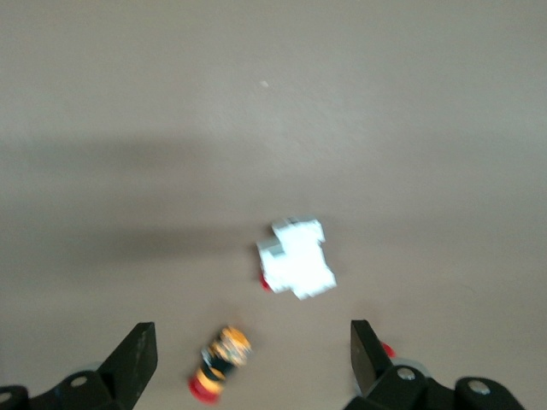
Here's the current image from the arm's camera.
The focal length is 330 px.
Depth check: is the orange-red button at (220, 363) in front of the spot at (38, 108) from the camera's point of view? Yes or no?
no
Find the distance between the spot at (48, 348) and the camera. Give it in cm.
Somewhere near 35.3 cm.
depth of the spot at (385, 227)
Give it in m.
The camera is 0.383 m from the spot at (385, 227).
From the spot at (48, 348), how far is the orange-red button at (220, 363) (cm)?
They're about 18.7 cm apart.
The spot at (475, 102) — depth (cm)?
Maybe 36.9 cm.
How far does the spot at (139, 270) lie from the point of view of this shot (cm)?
Looks like 35.1 cm.
